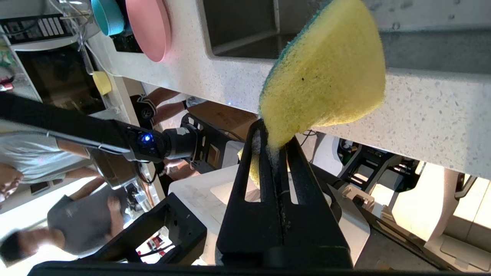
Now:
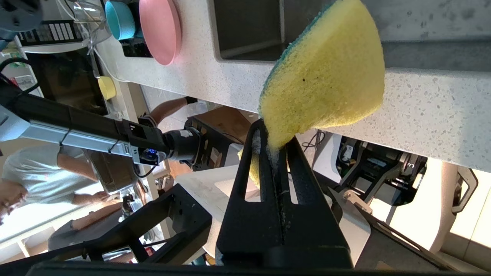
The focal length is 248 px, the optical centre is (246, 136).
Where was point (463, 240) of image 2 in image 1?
[465, 222]
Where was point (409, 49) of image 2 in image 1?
[411, 42]
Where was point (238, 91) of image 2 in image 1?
[232, 89]
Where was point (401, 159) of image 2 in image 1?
hidden
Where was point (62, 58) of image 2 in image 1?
[56, 52]
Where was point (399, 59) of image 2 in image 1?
[399, 57]
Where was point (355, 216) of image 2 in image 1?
[354, 216]
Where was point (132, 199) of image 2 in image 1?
[137, 191]
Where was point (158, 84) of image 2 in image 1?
[152, 80]
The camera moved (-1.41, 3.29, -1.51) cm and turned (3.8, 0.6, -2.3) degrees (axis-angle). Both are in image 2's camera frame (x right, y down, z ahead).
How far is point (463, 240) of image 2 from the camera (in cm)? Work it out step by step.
Match in image 1: (465, 222)
Lens distortion: small
Corrected for the turn = (465, 222) rotated by (-3.8, -0.6, 2.3) degrees = (462, 249)
Shift in y = 249 − 240 = 9 px, too small to triangulate
Depth by eye ≈ 106.3 cm
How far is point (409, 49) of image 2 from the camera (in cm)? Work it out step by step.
Match in image 1: (411, 42)
Lens distortion: small
Corrected for the turn = (411, 42) rotated by (-3.8, -0.6, 2.3) degrees = (407, 67)
Shift in y = 67 − 49 = 18 px
Pixels from centre = 67 − 136 = -69 px
Depth = (focal length × move down − pixels from centre × move ahead) / shift = (248 × 3.29 − (-69) × (-1.51)) / 18 = (815.92 − 104.19) / 18 = 711.73 / 18 = 39.5 cm
